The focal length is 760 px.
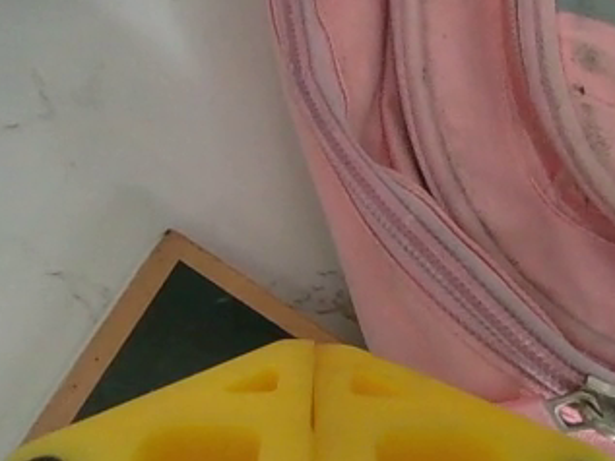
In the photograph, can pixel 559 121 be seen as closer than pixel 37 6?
Yes

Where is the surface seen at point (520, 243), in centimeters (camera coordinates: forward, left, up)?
(17.7, -4.9, -0.3)

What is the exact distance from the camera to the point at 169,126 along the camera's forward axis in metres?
0.200

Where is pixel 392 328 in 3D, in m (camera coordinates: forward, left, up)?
(0.168, -0.018, -0.021)

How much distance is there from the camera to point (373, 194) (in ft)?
0.515

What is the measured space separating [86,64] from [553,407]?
137mm

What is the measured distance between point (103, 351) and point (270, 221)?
2.29 inches

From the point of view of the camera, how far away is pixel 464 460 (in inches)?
2.91

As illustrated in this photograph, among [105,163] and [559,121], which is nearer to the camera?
[559,121]

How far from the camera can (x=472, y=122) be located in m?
0.177

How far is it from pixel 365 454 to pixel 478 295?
86 mm

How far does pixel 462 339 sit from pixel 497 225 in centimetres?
3.5

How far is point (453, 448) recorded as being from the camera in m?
0.074

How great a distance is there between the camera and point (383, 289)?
0.165 m

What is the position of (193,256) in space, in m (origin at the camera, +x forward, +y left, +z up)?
(0.179, 0.027, -0.006)

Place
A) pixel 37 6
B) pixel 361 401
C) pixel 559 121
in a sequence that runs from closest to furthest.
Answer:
1. pixel 361 401
2. pixel 559 121
3. pixel 37 6

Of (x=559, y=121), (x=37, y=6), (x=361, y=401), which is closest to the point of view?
(x=361, y=401)

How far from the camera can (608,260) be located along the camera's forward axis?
0.181m

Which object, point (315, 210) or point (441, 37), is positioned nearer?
point (441, 37)

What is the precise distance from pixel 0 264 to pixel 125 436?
12.5 cm

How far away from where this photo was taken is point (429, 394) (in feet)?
0.260

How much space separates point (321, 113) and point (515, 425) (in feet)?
0.337

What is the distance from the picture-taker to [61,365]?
185 mm
